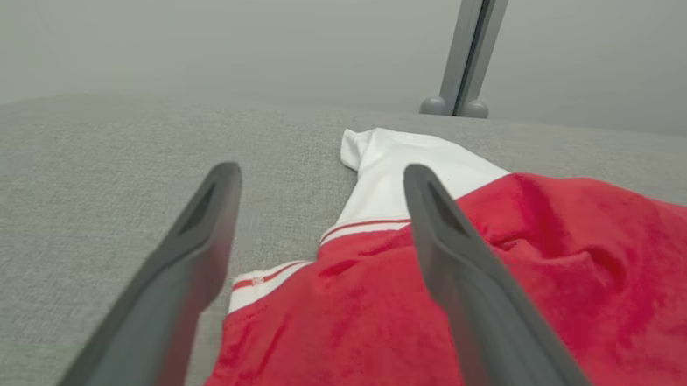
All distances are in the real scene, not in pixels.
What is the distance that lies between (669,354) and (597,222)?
6.2cm

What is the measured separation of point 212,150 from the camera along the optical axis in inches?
12.72

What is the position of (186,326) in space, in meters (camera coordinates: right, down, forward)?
(-0.027, 0.023, 0.075)

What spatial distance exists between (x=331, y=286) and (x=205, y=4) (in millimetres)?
597

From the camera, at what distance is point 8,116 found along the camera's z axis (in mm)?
374

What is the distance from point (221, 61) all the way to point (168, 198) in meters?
0.483

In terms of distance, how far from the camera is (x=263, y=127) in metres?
0.361

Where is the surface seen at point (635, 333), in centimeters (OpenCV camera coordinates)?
(12.4, 6.0, 18.9)

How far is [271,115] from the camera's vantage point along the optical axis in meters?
0.384

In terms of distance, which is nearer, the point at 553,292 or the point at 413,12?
the point at 553,292

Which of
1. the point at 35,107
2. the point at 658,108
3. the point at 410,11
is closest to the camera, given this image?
the point at 35,107

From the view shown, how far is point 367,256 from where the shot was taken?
19.7 cm

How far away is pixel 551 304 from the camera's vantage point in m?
0.184

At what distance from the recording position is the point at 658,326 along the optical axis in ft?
0.629

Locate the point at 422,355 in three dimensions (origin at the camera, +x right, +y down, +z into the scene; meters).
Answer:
(0.030, 0.061, 0.170)

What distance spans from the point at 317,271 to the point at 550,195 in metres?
0.130

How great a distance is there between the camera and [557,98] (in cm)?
70.6

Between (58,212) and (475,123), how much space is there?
1.104 ft

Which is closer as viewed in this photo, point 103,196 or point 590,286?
point 590,286

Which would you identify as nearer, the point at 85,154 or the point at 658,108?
the point at 85,154

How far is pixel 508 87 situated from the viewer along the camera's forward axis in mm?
698

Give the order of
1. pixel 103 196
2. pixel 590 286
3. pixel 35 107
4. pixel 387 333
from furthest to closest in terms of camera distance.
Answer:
pixel 35 107 > pixel 103 196 > pixel 590 286 > pixel 387 333

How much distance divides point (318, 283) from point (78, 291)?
5.03 inches
